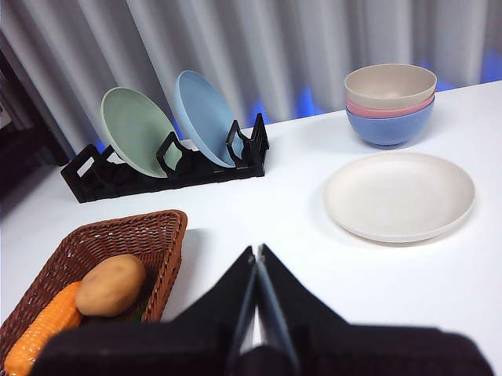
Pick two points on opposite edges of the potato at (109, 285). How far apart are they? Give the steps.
Actual size ≈ 6.1 cm
Edge pixels: (95, 267), (127, 307)
Size in the image = √((127 - 95)² + (307 - 267)²) = 51 px
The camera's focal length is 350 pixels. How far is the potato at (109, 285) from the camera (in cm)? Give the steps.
Depth = focal length × actual size / size in the image = 350 × 6.1 / 51 = 41.9 cm
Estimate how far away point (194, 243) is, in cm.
54.5
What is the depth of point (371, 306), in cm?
39.0
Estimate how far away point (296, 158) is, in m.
0.683
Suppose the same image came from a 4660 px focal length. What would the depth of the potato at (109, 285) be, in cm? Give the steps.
Depth = focal length × actual size / size in the image = 4660 × 6.1 / 51 = 557.4 cm
